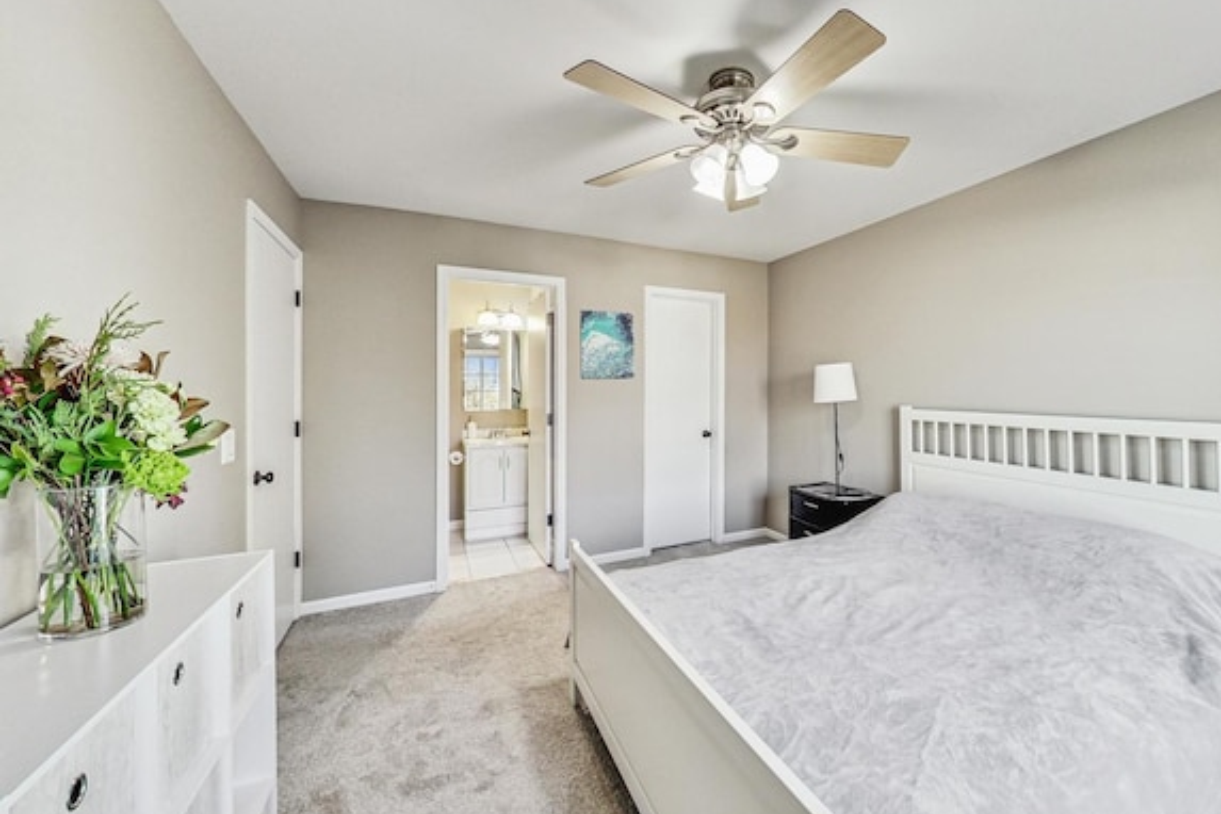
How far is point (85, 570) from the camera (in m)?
0.987
